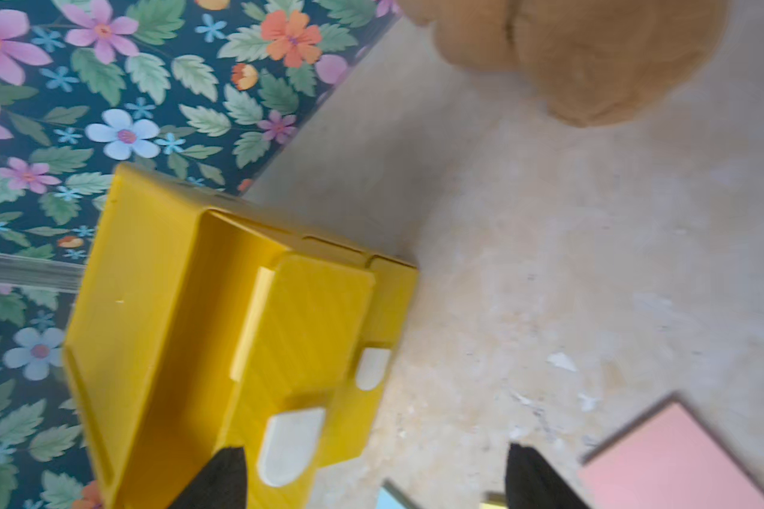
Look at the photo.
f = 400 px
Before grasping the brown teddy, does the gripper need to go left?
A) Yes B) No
B
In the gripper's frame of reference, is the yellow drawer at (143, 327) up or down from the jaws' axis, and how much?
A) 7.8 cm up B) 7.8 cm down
B
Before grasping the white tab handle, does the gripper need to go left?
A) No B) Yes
B
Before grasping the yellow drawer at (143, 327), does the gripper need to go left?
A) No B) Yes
B
